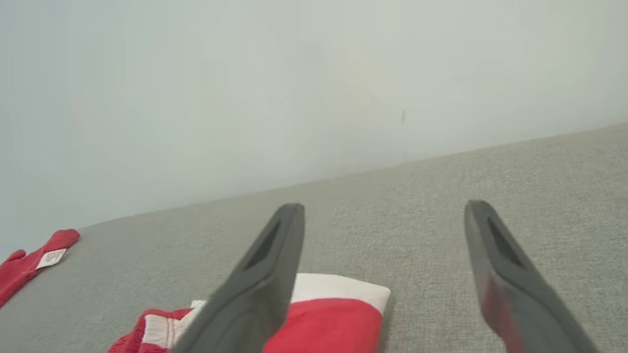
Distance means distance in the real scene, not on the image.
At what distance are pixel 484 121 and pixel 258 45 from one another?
1.051ft

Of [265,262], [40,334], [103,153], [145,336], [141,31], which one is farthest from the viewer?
[103,153]

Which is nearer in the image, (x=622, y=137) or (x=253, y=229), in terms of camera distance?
(x=622, y=137)

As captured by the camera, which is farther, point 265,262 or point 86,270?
point 86,270

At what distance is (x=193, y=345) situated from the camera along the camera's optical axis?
72 millimetres

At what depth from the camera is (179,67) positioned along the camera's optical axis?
64.5cm

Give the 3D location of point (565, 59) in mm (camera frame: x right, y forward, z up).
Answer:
(298, 437, 143)

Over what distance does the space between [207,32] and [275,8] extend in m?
0.109

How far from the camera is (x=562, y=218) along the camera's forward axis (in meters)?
0.247

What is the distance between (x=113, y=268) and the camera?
1.557ft

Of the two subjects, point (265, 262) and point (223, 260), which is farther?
point (223, 260)

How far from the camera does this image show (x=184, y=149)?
2.369ft

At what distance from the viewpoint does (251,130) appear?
0.654 metres

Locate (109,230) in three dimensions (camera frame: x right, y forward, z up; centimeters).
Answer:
(-27.6, 61.4, -7.6)

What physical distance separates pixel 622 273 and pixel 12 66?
2.978 ft

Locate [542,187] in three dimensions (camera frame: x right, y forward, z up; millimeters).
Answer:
(178, 287, -7)

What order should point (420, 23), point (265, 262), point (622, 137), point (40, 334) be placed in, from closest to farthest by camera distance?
1. point (265, 262)
2. point (622, 137)
3. point (40, 334)
4. point (420, 23)

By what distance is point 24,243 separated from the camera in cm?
104.5

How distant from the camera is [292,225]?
10.3cm

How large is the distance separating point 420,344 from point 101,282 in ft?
1.190

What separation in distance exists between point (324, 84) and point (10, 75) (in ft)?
1.835

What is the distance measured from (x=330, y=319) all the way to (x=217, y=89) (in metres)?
0.491

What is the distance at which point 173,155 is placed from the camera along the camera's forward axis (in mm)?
739
